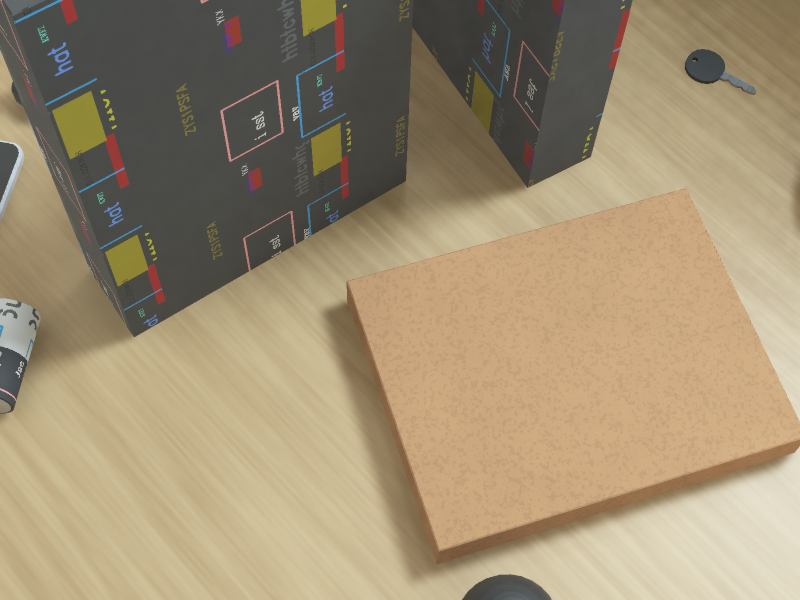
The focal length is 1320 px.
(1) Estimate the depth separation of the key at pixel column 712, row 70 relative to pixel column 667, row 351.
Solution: about 12.3cm
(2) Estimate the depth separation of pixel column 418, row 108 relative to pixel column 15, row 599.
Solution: about 15.5cm
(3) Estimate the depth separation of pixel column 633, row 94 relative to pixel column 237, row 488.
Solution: about 13.2cm
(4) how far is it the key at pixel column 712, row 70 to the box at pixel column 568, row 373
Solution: about 26.6cm
